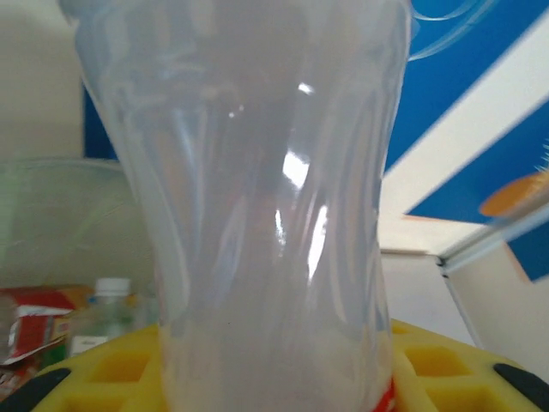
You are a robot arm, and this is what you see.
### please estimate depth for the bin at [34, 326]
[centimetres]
29.3 centimetres

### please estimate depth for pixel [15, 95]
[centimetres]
31.3 centimetres

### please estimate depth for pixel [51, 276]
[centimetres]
30.9 centimetres

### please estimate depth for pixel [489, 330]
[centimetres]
75.9 centimetres

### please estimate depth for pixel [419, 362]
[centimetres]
7.1 centimetres

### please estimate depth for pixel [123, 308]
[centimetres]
32.4 centimetres

